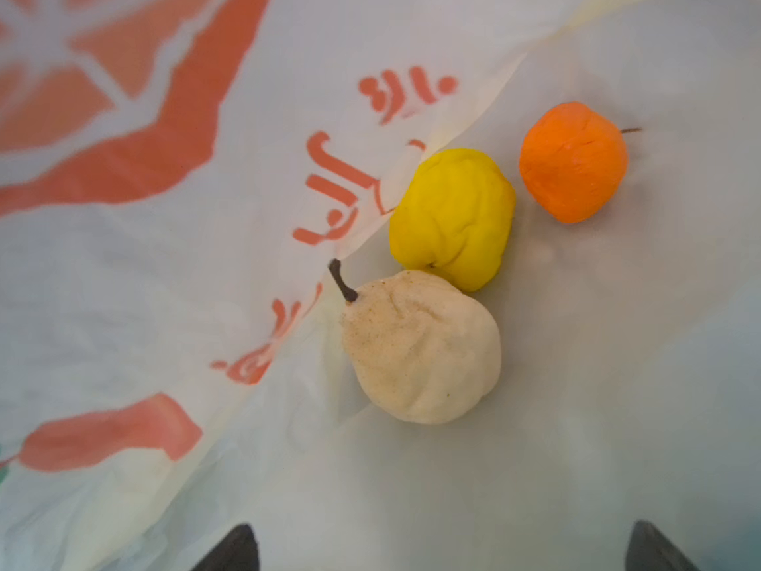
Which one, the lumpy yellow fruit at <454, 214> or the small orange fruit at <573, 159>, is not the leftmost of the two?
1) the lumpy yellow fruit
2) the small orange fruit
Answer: 2)
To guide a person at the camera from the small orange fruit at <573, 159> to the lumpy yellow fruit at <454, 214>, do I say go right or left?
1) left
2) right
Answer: 1)
